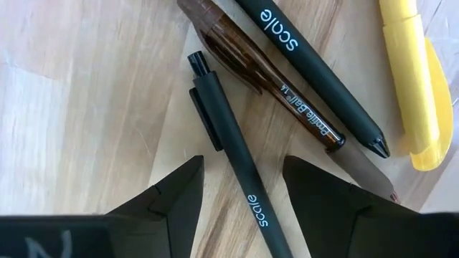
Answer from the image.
Operator: In the frame, are the jaws right or left of the brown pen at pixel x=228, y=43?
Robot: Right.
Operator: Considering the location of the brown pen at pixel x=228, y=43, what displacement along the camera's left/right, up/down and forward/back would the black pen at pixel x=271, y=21 need to reach it?
Robot: Left: 0.6 inches; down: 0.3 inches; forward: 0.1 inches.
